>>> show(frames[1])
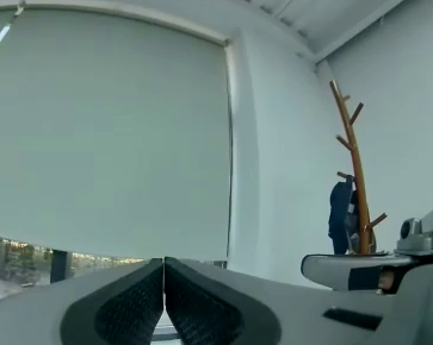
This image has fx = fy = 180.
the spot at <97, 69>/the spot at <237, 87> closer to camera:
The spot at <97, 69>
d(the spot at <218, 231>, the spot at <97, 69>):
112.6 centimetres
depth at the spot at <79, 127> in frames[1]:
66.6 centimetres
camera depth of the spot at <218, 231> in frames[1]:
98.3 centimetres
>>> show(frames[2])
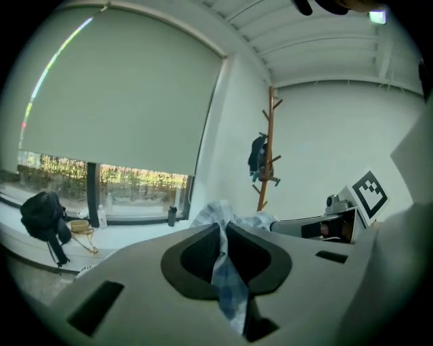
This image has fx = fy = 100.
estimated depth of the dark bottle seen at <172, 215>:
89.5 centimetres
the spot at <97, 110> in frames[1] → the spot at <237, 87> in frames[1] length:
88.7 centimetres
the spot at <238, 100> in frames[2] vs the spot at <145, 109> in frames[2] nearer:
The spot at <145, 109> in frames[2]
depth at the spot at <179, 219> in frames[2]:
100.6 centimetres
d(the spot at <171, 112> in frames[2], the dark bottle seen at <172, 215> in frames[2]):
92.6 centimetres
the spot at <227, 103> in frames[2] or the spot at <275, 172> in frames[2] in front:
The spot at <227, 103> in frames[2]
